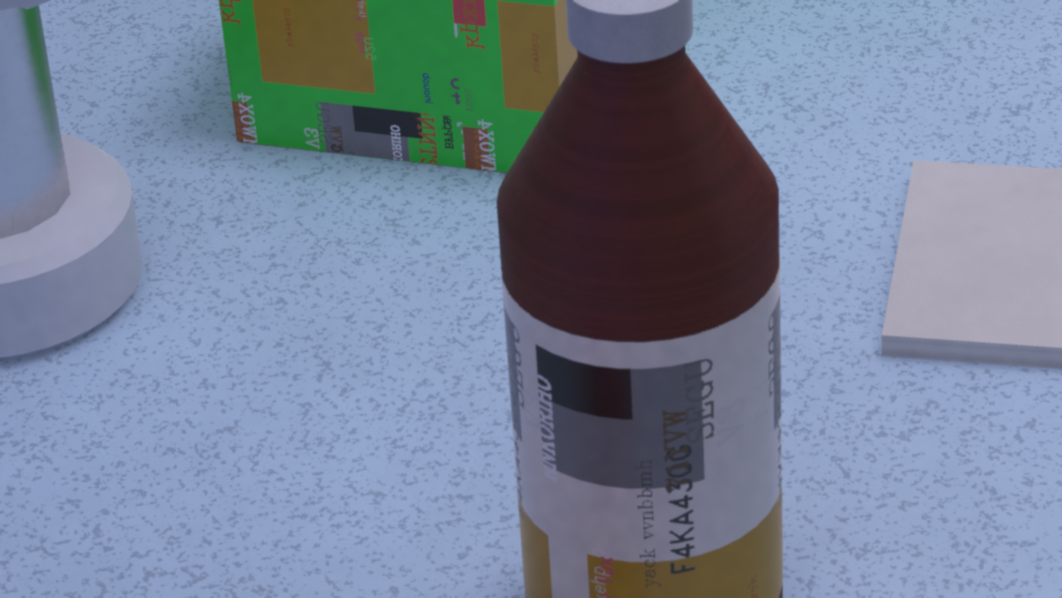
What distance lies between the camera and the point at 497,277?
0.959 metres

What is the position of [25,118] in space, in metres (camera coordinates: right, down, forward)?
(-0.154, -0.055, 0.915)

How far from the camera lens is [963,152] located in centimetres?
100.6

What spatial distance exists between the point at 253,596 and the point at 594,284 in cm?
17.4

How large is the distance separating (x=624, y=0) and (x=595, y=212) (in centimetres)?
5.1

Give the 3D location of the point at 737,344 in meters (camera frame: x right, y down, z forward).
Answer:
(0.051, 0.011, 0.734)

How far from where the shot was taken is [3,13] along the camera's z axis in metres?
0.893

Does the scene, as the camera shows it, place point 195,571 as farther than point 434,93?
No

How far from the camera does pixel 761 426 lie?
2.485 feet

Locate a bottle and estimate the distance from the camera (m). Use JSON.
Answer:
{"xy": [643, 325], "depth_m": 0.721}

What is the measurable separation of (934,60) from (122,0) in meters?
0.305

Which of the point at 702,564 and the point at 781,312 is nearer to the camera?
the point at 702,564

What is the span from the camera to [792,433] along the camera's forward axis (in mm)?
884

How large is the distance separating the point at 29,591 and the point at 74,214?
145 millimetres

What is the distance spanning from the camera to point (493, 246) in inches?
38.36

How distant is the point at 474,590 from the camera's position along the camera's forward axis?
833 millimetres

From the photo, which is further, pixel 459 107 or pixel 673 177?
pixel 459 107

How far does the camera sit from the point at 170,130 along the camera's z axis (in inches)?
41.17
